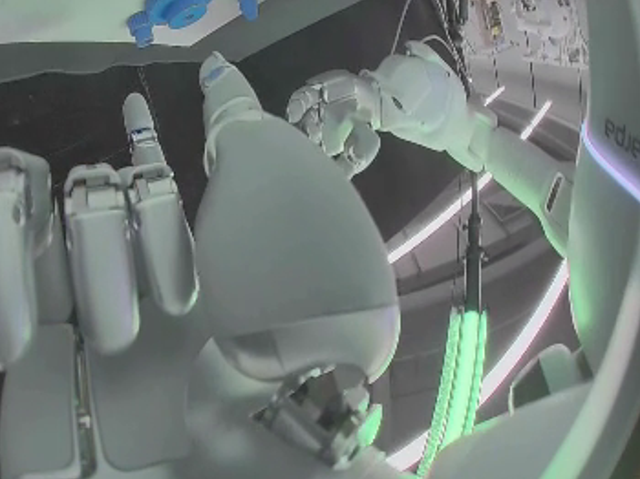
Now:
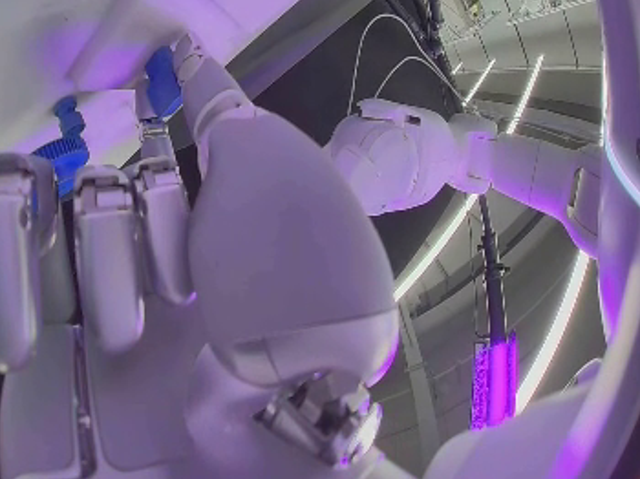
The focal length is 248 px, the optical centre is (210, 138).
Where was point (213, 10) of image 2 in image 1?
out of view
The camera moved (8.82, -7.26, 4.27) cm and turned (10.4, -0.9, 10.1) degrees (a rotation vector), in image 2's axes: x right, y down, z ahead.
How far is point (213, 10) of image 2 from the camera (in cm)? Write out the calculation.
Same point in image 1: out of view, so can't triangulate
Estimated depth ≈ 14.0 cm
